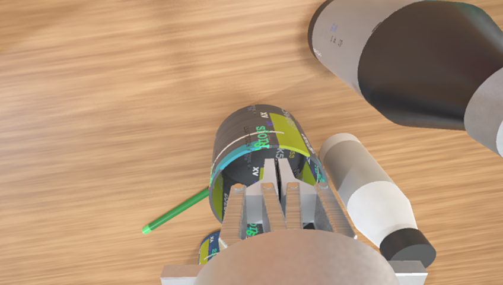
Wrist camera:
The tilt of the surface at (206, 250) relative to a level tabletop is 90°.
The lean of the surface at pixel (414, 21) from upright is 23°.
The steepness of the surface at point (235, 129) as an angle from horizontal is 90°.
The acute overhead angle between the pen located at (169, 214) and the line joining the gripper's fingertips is 33°.
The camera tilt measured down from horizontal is 60°.
